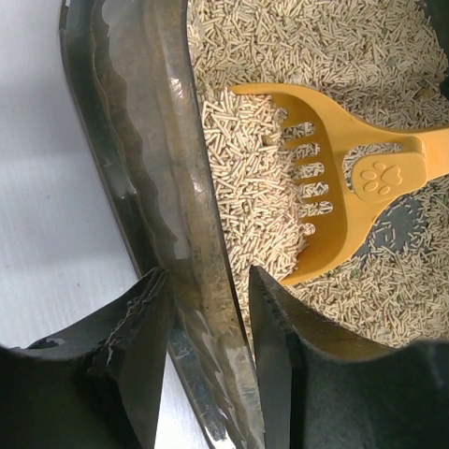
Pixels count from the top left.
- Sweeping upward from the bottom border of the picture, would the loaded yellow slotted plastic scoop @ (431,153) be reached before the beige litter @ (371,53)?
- Yes
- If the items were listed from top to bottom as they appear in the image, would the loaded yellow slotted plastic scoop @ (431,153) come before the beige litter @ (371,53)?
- No
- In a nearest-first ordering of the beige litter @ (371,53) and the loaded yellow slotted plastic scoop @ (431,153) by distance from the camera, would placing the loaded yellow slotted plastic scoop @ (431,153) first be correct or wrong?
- Correct
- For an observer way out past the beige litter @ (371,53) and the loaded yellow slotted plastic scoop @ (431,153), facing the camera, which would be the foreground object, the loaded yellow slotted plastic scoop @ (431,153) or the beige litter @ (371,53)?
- The beige litter
